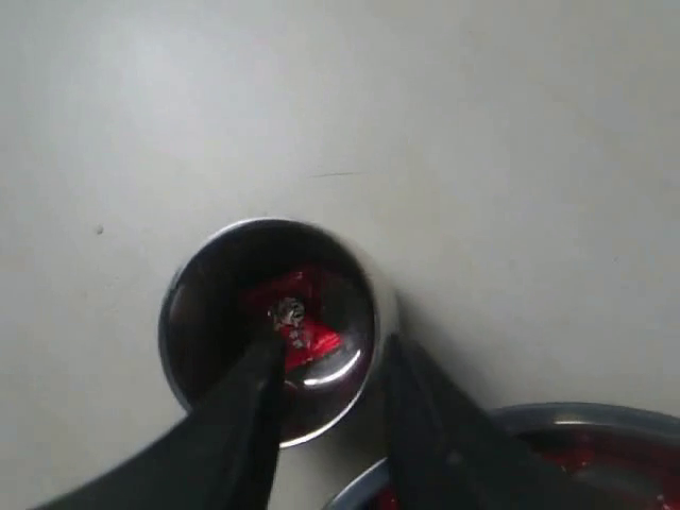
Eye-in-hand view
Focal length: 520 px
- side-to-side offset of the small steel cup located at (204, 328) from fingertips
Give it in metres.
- 0.043 m left
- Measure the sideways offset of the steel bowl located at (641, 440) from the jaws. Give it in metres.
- 0.099 m right
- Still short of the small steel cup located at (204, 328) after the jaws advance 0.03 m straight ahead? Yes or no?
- yes
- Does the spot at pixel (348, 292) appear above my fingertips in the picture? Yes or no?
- yes
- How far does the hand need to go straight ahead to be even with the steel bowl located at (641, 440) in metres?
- 0.035 m
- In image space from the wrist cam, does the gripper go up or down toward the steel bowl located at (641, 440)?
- down
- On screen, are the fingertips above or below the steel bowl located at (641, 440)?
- above
